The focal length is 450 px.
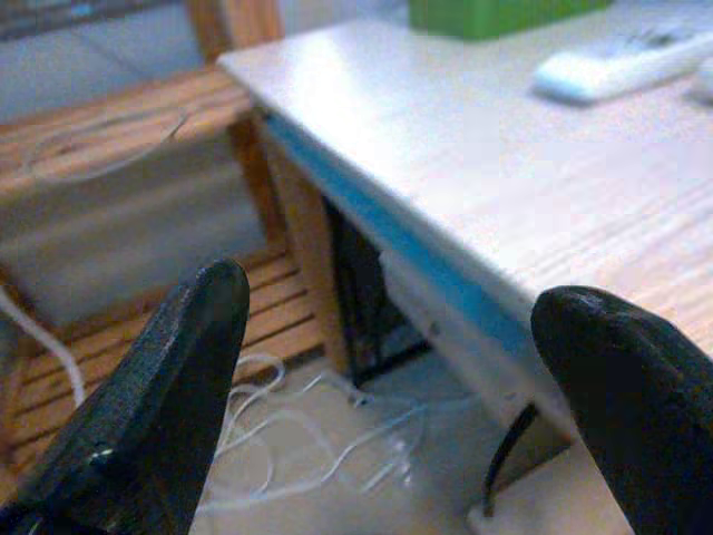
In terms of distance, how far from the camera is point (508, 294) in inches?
5.79

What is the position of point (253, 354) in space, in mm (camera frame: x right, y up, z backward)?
(-201, -179, -889)

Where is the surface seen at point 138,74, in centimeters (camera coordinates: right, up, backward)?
(-45.2, 39.7, -93.4)

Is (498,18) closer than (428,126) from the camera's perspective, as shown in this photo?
No

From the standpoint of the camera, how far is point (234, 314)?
0.09 meters

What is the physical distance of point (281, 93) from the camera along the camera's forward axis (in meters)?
0.38

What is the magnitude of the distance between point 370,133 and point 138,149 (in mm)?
434

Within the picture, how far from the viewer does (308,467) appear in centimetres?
83.8

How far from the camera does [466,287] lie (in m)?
0.19

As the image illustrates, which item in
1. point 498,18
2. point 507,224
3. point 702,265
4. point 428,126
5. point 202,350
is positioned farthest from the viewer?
point 498,18

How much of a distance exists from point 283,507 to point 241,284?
2.677 ft

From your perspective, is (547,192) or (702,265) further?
(547,192)

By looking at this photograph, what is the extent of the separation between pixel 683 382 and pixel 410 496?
2.641ft

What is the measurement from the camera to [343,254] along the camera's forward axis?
0.74 meters

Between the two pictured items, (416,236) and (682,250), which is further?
(416,236)

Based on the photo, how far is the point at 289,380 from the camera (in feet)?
3.29

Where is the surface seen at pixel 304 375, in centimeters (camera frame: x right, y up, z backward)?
(-11.4, -24.8, -100.9)

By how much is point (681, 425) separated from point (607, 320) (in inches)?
0.82

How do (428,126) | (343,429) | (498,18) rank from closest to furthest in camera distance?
(428,126) < (498,18) < (343,429)

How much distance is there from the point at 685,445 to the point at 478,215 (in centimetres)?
12.8

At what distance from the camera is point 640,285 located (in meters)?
0.14

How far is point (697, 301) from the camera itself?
0.427ft
